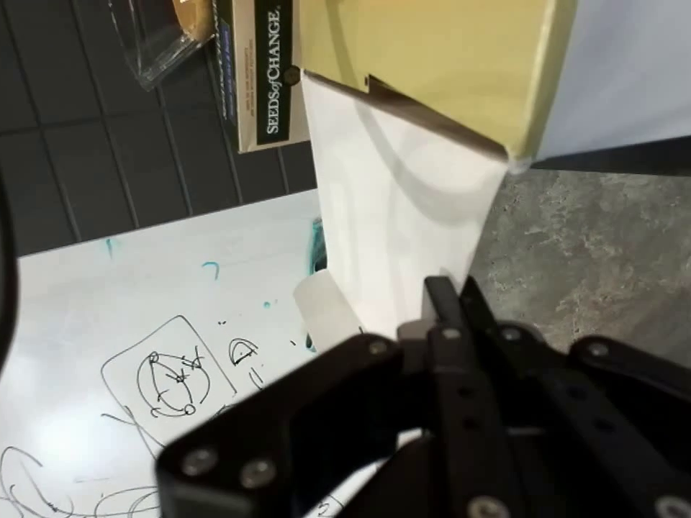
In this picture, how far from the camera is the surface at 68,270? Reply in plain English.
I'd estimate 58.6 cm.
In this picture, how far from the camera is the surface at 474,96? Reply in plain English.
I'd estimate 13.8 cm.
In this picture, how far from the camera is the surface at 594,180? Reply in plain English.
I'd estimate 98.5 cm.
